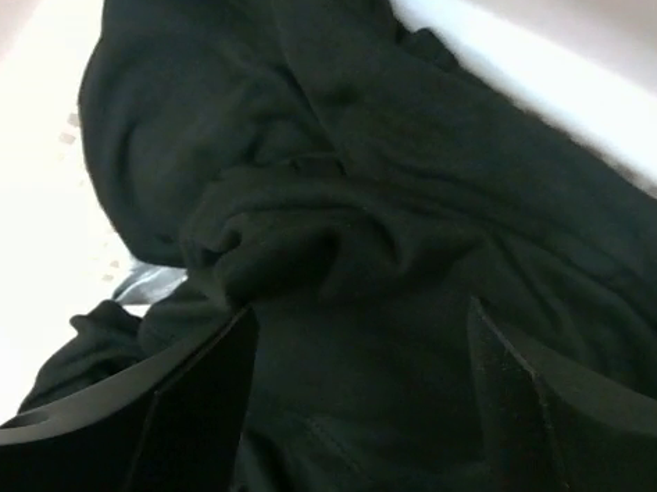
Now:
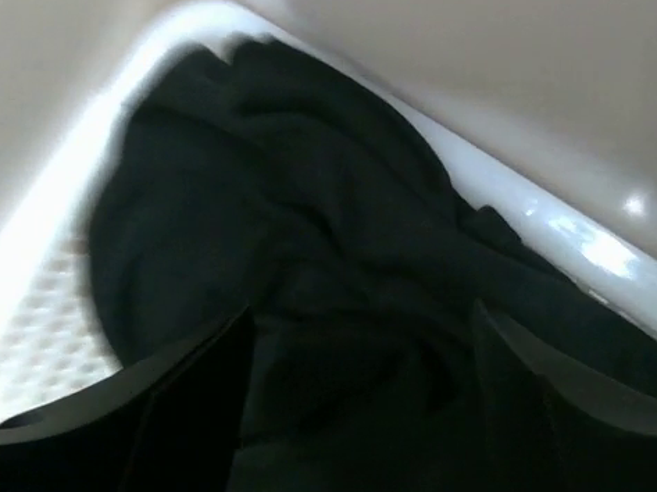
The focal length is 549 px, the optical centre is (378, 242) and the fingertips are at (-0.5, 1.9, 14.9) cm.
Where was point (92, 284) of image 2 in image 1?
[89, 165]
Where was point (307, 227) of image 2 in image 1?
[278, 81]
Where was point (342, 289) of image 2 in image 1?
[309, 138]
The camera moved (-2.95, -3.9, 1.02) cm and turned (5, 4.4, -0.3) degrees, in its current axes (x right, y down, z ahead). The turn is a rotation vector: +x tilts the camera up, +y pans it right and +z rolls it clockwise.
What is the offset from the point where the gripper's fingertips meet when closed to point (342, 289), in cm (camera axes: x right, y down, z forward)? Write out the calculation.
Match in image 1: (309, 138)
Lens distortion: small
Without the rotation = (309, 138) rotated by (-5, -4.4, 0.3) degrees = (267, 186)
Disparity in y = 186 − 289 = -103 px
Pixels from centre = 186 − 242 = -56 px
Depth = (focal length × move down − pixels from centre × move ahead) / disparity = (549 × (-3.9) − (-56) × 1.02) / (-103) = (-2141.1 − (-57.12)) / (-103) = -2083.98 / (-103) = 20.2 cm
Right of the camera = (x − centre x) × depth / focal length = (342 − 378) × 20.2 / 549 = -1.3 cm
Down from the camera = (y − centre y) × depth / focal length = (289 − 242) × 20.2 / 549 = 1.7 cm
Offset = (right, down, depth) − fingertips = (-1.3, 1.7, 20.2) − (-0.5, 1.9, 14.9) = (-0.8, -0.2, 5.3) cm
Would closing now pinch that exact spot? no
